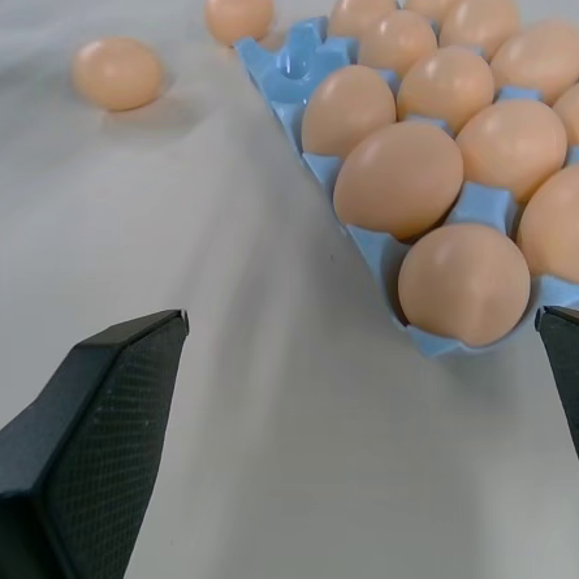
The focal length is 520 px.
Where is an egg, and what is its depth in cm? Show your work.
Pixel: (400, 180)
Edge pixels: (344, 161), (458, 193)
Apparent size = √((458 − 344)² + (193 − 161)²) = 118 px
Real size ≈ 4.5 cm
Depth = focal length × real size ÷ apparent size = 520 × 4.5 ÷ 118 = 19.8 cm
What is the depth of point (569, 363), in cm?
9.2
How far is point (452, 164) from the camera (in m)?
0.18
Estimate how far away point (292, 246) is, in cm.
22.4
